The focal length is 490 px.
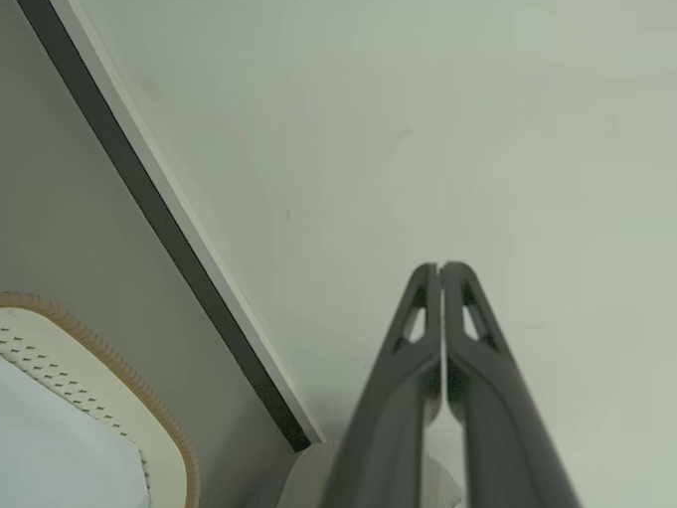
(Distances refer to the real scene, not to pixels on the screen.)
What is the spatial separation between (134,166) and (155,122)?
0.073 m

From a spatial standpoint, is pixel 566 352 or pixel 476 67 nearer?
pixel 476 67

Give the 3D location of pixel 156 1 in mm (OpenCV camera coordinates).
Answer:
(-199, -280, 564)

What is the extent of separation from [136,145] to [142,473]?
38.8 cm

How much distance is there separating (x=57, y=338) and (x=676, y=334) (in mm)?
729

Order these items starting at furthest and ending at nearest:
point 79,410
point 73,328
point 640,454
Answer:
1. point 640,454
2. point 79,410
3. point 73,328

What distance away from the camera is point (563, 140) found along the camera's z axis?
522 mm

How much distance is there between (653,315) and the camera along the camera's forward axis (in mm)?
612

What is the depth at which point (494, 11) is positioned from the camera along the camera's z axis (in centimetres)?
47.1

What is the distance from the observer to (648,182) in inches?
20.44

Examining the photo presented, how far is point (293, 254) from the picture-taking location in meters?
0.711

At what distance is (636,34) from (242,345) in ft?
2.317

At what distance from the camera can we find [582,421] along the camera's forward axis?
0.750 m

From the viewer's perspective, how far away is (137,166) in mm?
687

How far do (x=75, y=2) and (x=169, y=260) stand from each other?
344 millimetres

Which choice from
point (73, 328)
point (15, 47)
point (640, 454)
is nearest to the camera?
point (73, 328)

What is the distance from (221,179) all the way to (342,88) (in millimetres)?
213

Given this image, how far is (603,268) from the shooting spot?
1.950 feet

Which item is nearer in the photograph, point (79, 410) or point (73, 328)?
point (73, 328)

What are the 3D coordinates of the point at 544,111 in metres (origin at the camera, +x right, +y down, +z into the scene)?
(0.231, -0.162, 0.511)

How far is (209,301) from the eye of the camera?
79.0 cm

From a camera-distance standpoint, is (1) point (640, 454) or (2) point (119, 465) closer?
(2) point (119, 465)

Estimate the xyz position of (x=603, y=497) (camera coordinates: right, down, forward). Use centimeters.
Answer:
(49.2, 46.0, 83.5)
